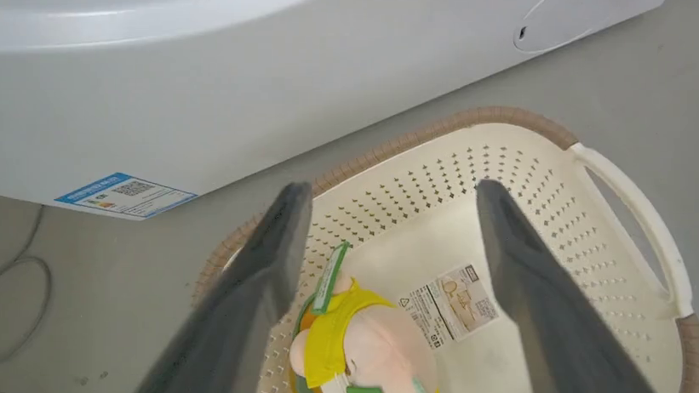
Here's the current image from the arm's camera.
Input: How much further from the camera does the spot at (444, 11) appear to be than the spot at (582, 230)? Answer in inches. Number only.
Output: 2.0
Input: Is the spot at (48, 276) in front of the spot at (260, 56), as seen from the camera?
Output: No.
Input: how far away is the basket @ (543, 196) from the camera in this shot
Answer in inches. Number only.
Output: 10.9
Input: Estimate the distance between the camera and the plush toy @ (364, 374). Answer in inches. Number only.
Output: 11.7
